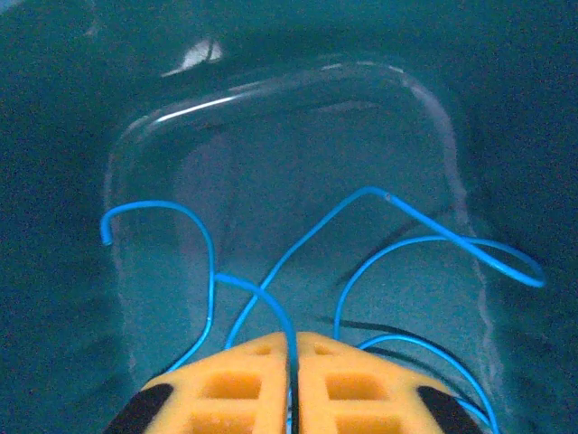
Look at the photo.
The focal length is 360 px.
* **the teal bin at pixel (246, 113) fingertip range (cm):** 8.1
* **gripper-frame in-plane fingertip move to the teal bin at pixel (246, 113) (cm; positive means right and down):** (-1.9, -4.1)
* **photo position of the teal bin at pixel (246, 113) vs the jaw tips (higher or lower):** higher
